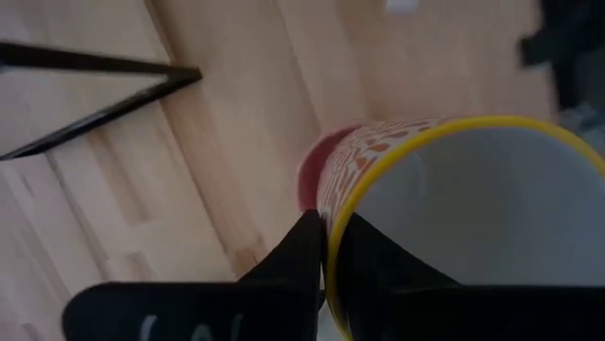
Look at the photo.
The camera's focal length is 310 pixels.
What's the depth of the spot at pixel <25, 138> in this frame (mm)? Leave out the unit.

266

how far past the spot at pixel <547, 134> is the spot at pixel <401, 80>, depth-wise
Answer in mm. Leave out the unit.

191

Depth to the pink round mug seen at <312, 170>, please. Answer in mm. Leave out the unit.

186

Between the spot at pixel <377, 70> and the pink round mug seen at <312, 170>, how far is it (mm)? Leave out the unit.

137

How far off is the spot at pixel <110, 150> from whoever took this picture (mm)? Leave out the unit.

310

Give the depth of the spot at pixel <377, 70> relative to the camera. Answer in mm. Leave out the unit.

271

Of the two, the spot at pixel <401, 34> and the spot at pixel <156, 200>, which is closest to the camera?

spot at pixel <401, 34>

